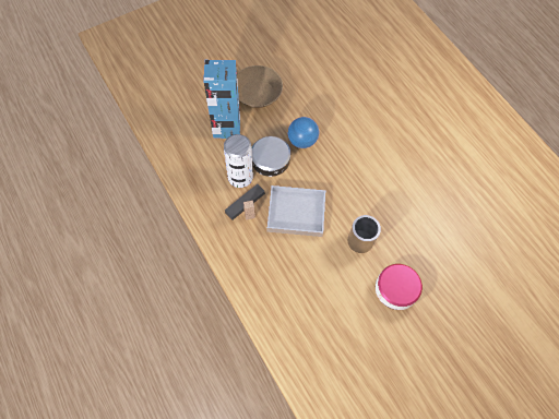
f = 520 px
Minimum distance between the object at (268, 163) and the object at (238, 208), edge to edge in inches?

1

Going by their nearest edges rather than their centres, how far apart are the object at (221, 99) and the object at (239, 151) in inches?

3

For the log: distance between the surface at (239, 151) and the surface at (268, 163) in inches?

5

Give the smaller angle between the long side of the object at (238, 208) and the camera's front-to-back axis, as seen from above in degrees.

44

